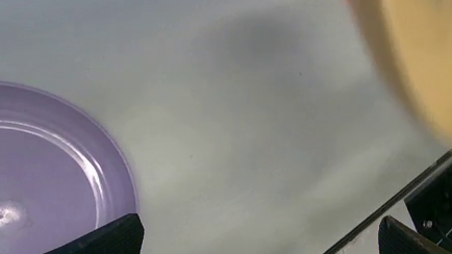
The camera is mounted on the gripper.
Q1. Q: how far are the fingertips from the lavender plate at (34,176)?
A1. 0.254 metres.

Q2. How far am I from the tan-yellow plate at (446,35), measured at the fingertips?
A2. 0.147 metres.

